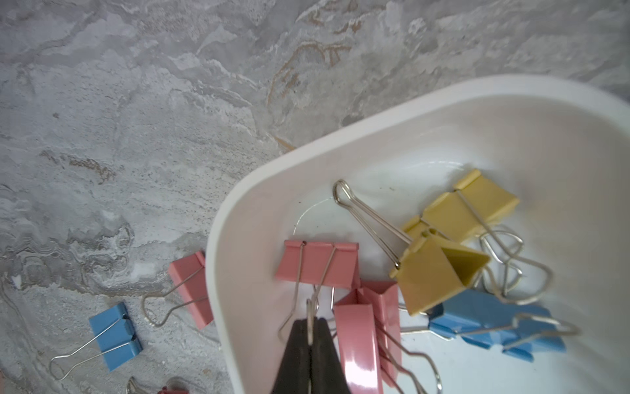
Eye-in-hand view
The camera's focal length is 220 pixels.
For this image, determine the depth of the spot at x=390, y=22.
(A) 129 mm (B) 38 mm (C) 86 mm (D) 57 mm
A
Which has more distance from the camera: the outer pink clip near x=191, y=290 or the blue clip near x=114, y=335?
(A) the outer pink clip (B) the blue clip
B
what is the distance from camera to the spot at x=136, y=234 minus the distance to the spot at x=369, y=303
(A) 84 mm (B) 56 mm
A
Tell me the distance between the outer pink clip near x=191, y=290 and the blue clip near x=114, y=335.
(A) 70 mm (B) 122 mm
B
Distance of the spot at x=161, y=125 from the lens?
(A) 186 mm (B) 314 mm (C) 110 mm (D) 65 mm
A
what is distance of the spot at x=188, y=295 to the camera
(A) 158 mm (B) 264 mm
A
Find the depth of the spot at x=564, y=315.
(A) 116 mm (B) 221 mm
A
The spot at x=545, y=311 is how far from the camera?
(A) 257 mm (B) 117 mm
B
